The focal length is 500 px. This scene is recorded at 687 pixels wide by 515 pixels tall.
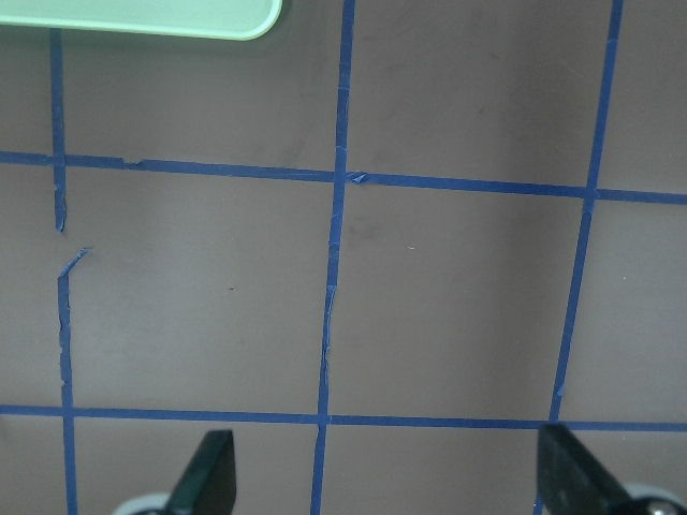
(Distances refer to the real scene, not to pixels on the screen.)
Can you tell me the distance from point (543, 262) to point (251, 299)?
0.278 metres

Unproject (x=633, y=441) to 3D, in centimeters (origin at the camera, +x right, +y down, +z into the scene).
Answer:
(30.2, 19.1, 52.0)

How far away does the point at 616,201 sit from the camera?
1.534 ft

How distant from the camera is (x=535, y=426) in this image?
0.508 meters

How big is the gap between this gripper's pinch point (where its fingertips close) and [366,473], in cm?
38.1

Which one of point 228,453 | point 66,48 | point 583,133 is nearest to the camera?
point 228,453

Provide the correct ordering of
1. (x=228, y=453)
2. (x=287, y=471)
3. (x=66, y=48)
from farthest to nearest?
(x=287, y=471), (x=66, y=48), (x=228, y=453)

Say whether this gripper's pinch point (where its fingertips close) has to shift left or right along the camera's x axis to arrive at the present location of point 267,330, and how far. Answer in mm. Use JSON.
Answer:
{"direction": "left", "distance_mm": 85}

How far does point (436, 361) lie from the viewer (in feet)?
1.598

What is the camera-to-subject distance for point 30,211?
0.435 metres

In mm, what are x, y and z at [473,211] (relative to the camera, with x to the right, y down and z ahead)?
(119, -44, 460)

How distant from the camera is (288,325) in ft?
1.542

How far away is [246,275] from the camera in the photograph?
45.8 centimetres

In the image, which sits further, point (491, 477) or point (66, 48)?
point (491, 477)

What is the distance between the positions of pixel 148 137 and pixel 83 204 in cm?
8.3

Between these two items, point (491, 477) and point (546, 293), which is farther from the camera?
point (491, 477)

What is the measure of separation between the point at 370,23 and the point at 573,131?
20.6 centimetres

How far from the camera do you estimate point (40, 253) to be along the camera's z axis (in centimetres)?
44.2

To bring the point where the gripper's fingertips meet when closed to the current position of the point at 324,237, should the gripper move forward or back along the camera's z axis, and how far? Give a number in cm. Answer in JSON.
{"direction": "forward", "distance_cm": 29.5}

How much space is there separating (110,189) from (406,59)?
281mm

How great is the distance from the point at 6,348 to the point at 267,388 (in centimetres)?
24.2

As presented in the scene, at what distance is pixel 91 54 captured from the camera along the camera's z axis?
16.27 inches

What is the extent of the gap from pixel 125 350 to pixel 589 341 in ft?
1.474

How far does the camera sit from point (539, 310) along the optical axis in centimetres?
48.4

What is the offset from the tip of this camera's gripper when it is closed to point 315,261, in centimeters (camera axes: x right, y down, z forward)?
(-4.0, -5.6, 29.9)

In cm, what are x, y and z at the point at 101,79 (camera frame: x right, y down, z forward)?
(-20.5, -15.1, 41.8)

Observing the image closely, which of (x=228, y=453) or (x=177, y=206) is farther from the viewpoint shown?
(x=177, y=206)
